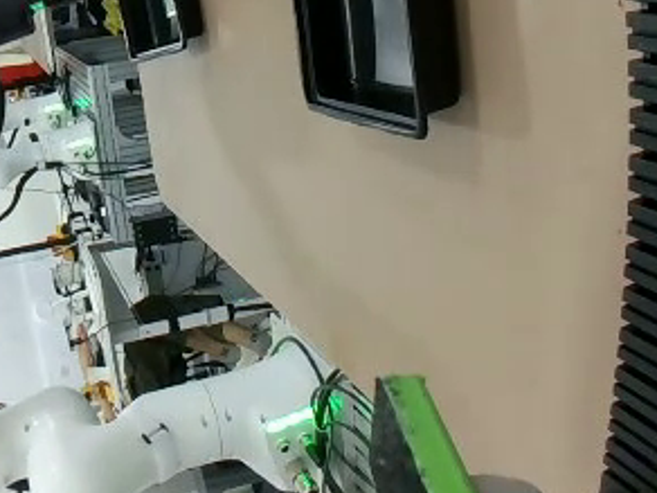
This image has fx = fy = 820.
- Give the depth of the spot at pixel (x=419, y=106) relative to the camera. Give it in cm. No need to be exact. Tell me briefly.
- 37cm.
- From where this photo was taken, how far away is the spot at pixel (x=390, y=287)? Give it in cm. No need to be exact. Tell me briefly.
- It's 51cm away.
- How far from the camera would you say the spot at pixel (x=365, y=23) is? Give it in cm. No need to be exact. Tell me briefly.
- About 46cm.
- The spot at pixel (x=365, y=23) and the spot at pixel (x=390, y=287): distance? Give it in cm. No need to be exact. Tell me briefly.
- They're about 16cm apart.
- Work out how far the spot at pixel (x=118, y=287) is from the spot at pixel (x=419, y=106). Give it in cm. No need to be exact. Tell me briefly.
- My estimate is 260cm.
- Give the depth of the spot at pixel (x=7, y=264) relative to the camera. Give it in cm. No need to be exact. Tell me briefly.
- About 275cm.
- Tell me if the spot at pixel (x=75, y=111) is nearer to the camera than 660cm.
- yes
